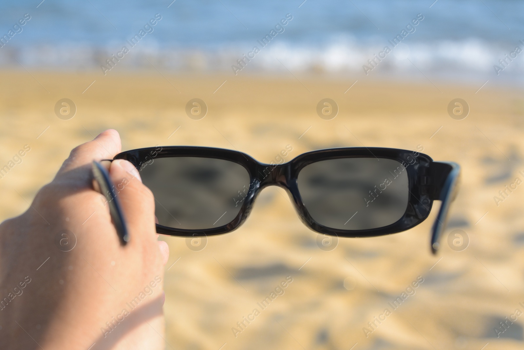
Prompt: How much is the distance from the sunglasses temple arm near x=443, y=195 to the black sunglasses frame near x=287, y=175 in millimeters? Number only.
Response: 77

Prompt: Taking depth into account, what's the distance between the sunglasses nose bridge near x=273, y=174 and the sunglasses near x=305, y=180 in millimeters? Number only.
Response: 17

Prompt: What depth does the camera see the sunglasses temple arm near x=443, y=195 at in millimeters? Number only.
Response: 202

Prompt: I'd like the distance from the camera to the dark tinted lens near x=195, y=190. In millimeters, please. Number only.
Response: 267

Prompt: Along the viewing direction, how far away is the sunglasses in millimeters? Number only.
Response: 263

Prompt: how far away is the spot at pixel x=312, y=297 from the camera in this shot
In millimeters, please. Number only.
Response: 307

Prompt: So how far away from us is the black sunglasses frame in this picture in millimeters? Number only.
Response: 257

